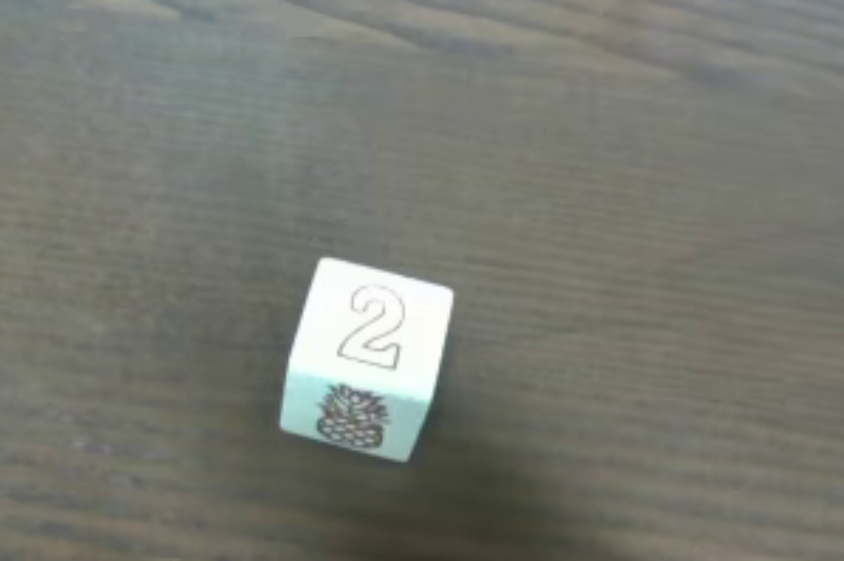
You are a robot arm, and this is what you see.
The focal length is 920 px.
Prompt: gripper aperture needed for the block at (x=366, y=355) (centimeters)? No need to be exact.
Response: 3 cm or so.

